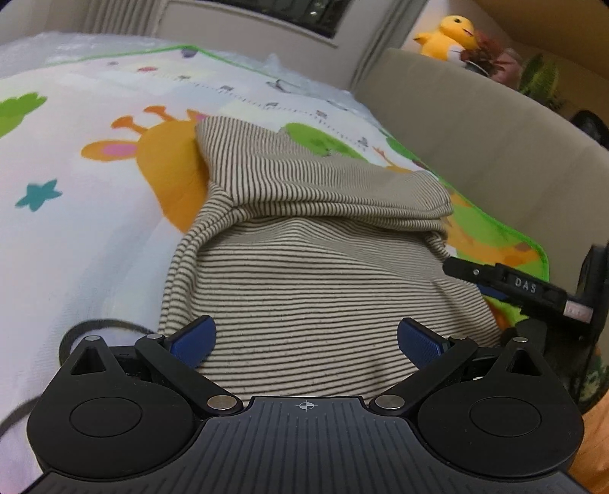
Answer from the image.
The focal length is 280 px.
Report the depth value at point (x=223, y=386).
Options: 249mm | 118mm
118mm
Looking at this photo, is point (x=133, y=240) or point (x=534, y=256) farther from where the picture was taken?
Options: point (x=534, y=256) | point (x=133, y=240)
point (x=534, y=256)
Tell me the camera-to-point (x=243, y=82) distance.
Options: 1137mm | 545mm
545mm
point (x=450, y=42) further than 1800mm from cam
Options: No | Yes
No
